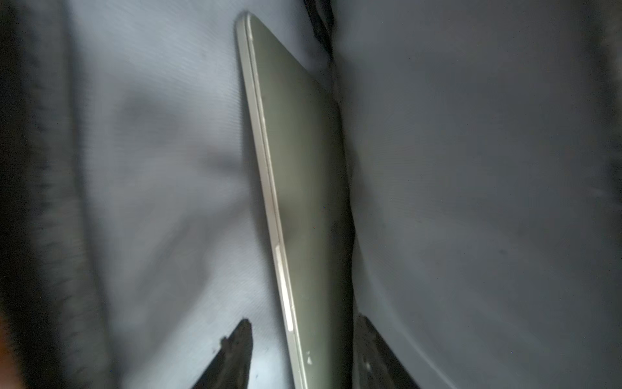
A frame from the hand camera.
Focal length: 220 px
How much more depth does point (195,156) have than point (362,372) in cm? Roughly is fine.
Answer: 2 centimeters
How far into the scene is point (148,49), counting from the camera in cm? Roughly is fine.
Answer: 8 centimeters
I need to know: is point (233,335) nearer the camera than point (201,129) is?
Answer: yes
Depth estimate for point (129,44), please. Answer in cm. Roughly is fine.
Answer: 8 centimeters
